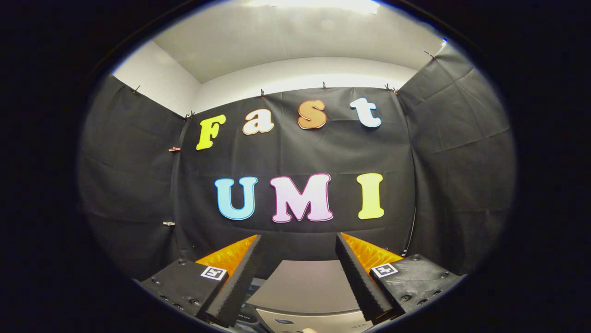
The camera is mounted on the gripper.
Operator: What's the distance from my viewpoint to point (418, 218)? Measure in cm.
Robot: 67.2cm
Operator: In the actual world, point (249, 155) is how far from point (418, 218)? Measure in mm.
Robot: 1186mm
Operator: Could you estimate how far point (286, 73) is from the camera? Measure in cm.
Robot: 122.4cm
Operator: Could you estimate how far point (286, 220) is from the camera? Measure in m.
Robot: 0.821m
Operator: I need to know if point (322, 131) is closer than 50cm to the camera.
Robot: Nope
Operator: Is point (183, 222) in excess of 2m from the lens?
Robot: Nope
